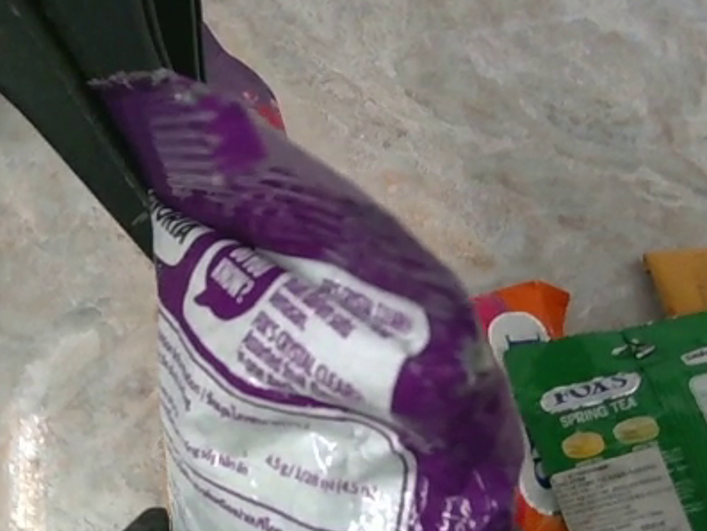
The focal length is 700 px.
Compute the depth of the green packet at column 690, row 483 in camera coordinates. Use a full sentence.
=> The green packet at column 690, row 483 lies at roughly 29.9 centimetres from the camera.
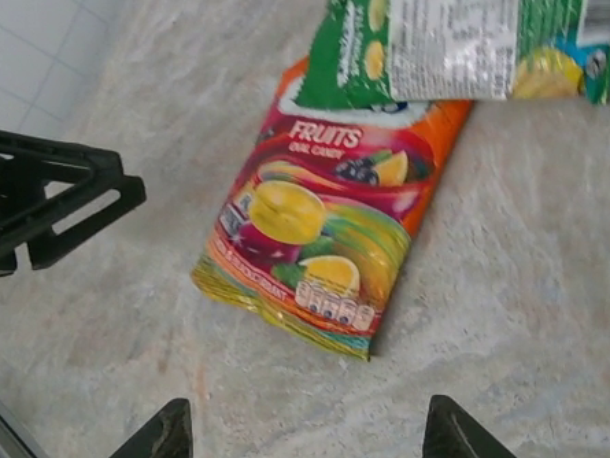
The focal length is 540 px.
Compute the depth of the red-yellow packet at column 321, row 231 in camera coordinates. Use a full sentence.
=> The red-yellow packet at column 321, row 231 lies at roughly 25.9 centimetres from the camera.
